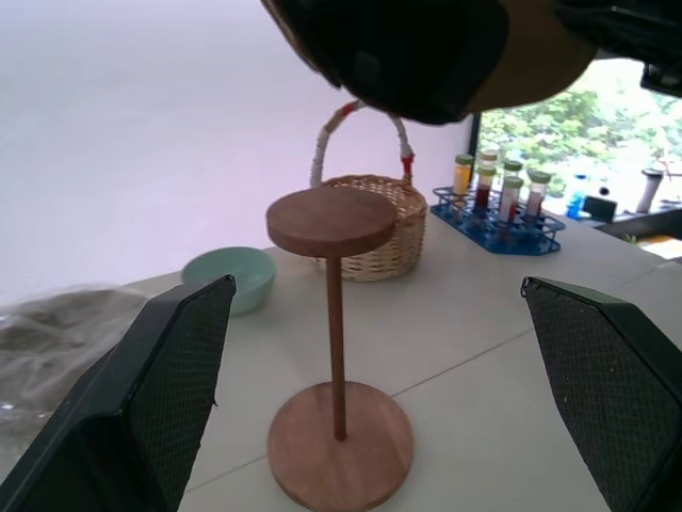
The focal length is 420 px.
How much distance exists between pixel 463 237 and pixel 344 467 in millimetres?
541

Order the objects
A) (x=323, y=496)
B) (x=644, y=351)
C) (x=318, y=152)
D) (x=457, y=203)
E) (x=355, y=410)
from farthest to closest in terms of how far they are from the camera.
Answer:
(x=457, y=203), (x=318, y=152), (x=355, y=410), (x=323, y=496), (x=644, y=351)

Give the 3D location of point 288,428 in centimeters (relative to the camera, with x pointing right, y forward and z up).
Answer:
(-5.1, 40.6, -16.5)

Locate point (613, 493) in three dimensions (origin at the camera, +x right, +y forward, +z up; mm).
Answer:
(47, 71, -40)

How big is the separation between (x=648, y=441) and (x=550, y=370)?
0.105 feet

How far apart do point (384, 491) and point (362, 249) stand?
22.5 cm

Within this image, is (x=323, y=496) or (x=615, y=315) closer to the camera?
(x=615, y=315)

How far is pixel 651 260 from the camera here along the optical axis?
70.9cm

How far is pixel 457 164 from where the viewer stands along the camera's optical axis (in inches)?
31.50

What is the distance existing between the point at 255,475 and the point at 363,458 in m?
0.101

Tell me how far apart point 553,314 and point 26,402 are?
49.5 centimetres

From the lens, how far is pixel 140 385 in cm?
6.1

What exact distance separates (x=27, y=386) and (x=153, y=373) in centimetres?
47.3

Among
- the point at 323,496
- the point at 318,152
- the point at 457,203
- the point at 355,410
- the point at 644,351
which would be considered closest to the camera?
the point at 644,351

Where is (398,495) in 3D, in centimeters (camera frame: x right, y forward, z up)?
(5.0, 36.5, -20.8)

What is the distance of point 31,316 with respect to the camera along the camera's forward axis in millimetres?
511

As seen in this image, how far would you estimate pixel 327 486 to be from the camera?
0.355 m

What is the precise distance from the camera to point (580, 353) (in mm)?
82

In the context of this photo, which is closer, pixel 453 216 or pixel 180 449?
pixel 180 449

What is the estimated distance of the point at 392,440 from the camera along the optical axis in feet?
1.296

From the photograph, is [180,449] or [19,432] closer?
[180,449]

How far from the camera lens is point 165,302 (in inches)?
3.07

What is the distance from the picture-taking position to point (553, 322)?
9.3 cm
